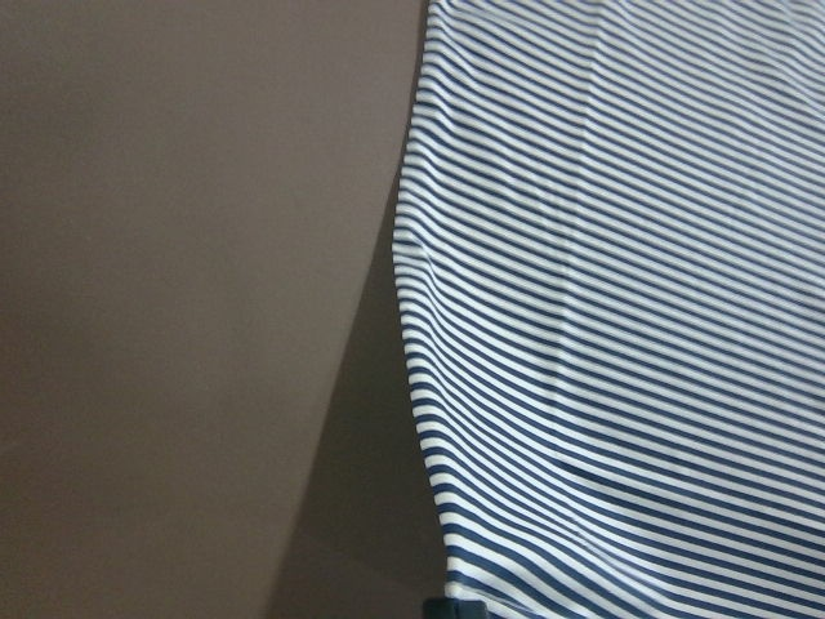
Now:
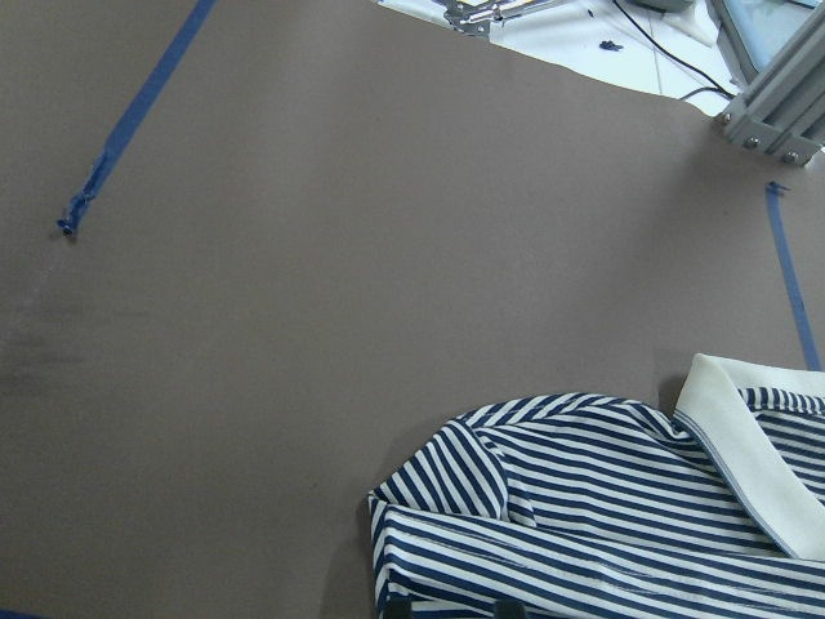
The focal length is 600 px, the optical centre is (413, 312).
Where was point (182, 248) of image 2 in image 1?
out of view
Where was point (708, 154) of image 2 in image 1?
out of view
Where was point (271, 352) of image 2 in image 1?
out of view
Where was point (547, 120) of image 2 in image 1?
out of view
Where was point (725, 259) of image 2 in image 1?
out of view
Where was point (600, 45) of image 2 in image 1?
out of view
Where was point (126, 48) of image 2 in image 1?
out of view
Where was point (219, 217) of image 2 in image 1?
out of view
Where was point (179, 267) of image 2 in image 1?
out of view
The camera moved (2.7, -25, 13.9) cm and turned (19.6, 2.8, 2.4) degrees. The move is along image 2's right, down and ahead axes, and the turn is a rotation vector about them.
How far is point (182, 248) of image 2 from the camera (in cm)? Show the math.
Match in image 1: out of view, so can't triangulate
Depth ≈ 27.6 cm
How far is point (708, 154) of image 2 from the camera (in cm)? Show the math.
Match in image 1: out of view, so can't triangulate
Depth ≈ 42.4 cm
